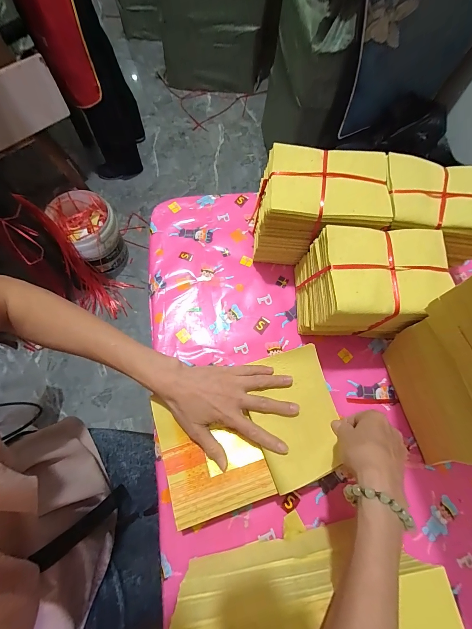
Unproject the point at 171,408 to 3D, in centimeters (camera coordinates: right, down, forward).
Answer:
(-8.0, 11.7, 35.3)

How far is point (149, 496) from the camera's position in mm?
540

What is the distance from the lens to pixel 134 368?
13.72 inches

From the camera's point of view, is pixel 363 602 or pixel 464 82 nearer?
pixel 363 602

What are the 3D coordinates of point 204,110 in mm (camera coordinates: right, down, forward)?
(-182, -1187, 1644)

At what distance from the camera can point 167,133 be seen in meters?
1.559

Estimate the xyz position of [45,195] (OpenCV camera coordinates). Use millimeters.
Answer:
(-859, -537, 1274)

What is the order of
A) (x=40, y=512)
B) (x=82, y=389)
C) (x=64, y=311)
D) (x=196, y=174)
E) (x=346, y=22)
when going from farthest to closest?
(x=196, y=174) > (x=82, y=389) > (x=346, y=22) > (x=40, y=512) > (x=64, y=311)

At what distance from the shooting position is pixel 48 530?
1.212 ft

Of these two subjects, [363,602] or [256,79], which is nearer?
[363,602]

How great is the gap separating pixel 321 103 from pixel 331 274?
0.969 m

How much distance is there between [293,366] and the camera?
1.300 feet

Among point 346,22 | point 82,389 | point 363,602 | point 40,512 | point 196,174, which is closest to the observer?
point 363,602

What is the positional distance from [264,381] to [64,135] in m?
1.559

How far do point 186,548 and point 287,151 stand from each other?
54.9 centimetres

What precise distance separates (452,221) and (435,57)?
2.470ft

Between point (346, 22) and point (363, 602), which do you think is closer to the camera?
point (363, 602)

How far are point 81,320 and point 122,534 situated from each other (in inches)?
17.72

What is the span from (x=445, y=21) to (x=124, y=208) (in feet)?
4.269

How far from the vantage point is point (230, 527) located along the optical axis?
0.365 meters

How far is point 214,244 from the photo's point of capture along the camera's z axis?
0.504 metres

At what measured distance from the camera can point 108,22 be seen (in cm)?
182.7

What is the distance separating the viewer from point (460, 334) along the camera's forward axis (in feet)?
0.926
